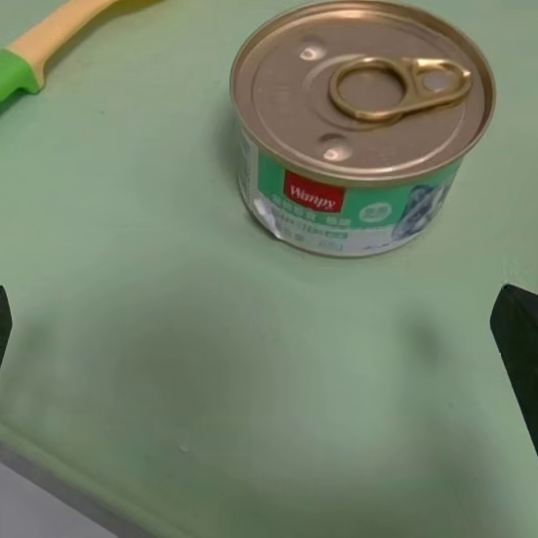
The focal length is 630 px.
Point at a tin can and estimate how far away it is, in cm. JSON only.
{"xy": [365, 87], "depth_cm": 16.4}
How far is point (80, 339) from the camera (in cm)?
17.2
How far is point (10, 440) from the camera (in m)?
0.157
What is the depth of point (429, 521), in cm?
14.3
